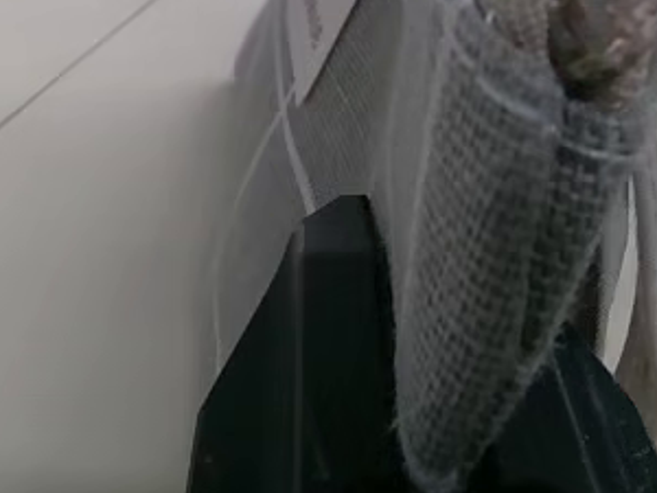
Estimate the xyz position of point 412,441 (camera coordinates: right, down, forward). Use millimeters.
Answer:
(6, 14, 63)

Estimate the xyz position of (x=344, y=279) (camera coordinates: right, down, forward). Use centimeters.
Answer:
(0.1, 0.3, 7.2)

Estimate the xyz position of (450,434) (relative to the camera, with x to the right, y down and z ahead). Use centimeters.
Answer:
(0.8, 1.3, 6.2)

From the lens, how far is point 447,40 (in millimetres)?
62

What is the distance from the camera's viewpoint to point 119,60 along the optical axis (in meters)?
0.28

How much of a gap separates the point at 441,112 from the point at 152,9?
271mm

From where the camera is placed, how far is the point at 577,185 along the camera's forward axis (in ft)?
0.19

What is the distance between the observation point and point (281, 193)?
0.14 meters

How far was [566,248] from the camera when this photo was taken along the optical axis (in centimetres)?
5.9

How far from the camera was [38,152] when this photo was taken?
0.24 meters

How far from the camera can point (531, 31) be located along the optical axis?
2.30 inches

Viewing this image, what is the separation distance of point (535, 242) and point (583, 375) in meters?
0.01

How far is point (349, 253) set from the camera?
0.245ft

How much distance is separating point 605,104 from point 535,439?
2.3cm

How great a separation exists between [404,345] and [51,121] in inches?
8.51

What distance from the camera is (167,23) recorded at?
30.2 cm

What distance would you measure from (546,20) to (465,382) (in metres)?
0.03

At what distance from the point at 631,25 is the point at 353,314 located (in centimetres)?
3.0
